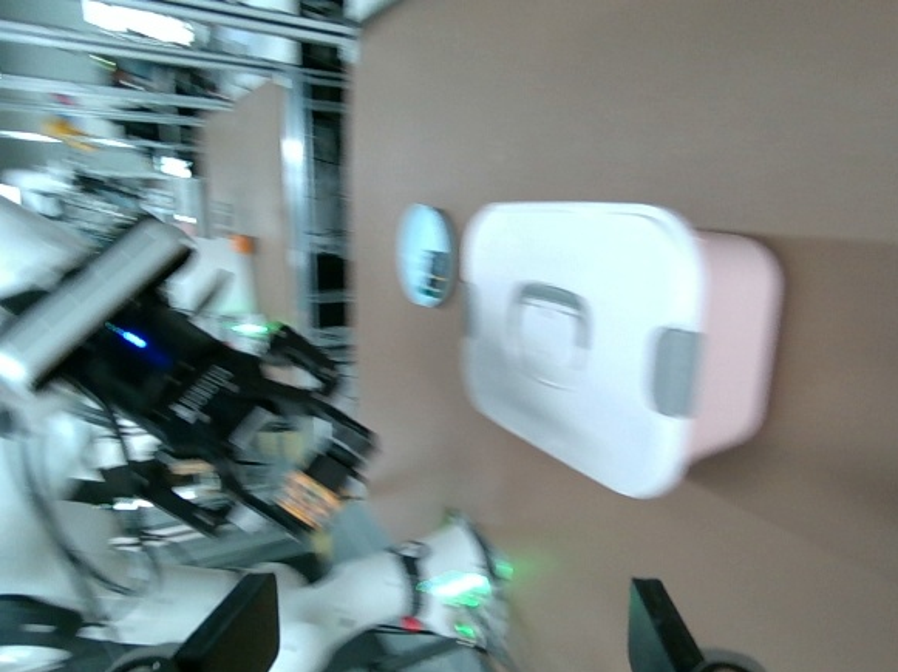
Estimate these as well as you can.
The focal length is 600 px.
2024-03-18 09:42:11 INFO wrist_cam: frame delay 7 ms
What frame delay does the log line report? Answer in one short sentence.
The log line reports a frame delay of 7 ms.
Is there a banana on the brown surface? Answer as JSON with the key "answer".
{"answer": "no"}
how far till the fingertips are even with the spot seen at <308, 499>
Tell me briefly.
That'd be 21 cm.
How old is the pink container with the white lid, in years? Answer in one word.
Unknown
Do I correct left or right to get aligned with the spot seen at <308, 499>? Tell me briefly.
The spot seen at <308, 499>? left.
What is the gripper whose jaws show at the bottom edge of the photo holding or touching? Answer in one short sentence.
It isn't holding or touching anything.
